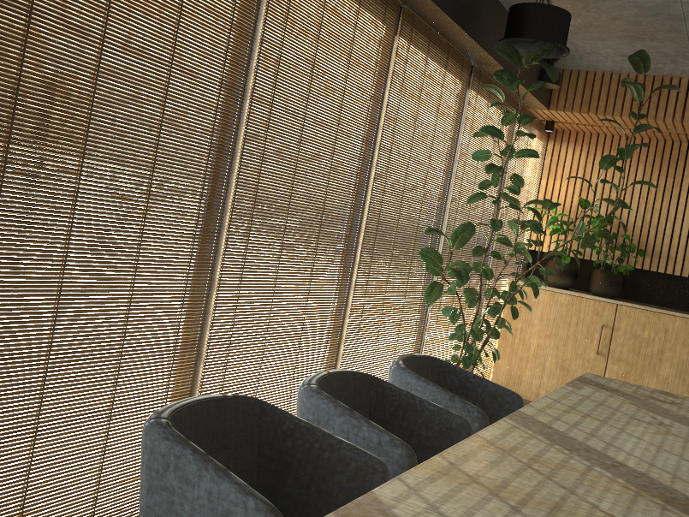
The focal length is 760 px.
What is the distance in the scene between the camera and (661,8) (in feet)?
17.4

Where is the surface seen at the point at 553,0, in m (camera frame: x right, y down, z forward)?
(1.56, -1.93, 5.56)

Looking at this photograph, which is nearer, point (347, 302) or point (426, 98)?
point (347, 302)

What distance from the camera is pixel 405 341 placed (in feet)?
19.7

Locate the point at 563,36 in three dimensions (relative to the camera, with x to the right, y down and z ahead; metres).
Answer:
(1.54, -1.57, 5.25)

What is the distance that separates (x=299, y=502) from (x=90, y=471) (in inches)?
41.8

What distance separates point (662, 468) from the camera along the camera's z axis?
2717mm

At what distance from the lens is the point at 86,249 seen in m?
2.98

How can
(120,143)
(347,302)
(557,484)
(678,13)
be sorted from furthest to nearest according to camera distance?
(678,13) → (347,302) → (120,143) → (557,484)

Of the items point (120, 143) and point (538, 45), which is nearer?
point (120, 143)

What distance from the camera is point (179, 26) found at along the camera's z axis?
10.5 feet

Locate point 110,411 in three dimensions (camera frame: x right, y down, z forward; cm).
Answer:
(-98, 64, 326)

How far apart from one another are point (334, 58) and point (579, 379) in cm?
234

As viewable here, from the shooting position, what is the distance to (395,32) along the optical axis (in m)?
4.96

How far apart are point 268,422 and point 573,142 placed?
6.80 metres

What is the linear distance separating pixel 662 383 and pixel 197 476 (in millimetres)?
6463

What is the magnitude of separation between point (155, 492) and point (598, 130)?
23.5 feet

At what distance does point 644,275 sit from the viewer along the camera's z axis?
8369 mm

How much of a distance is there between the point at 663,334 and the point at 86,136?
6.35 m

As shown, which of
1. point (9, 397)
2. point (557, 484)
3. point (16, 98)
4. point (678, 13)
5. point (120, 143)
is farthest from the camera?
point (678, 13)

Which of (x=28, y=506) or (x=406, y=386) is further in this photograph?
(x=406, y=386)

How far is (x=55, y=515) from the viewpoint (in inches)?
122

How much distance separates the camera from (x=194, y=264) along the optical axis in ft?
12.2
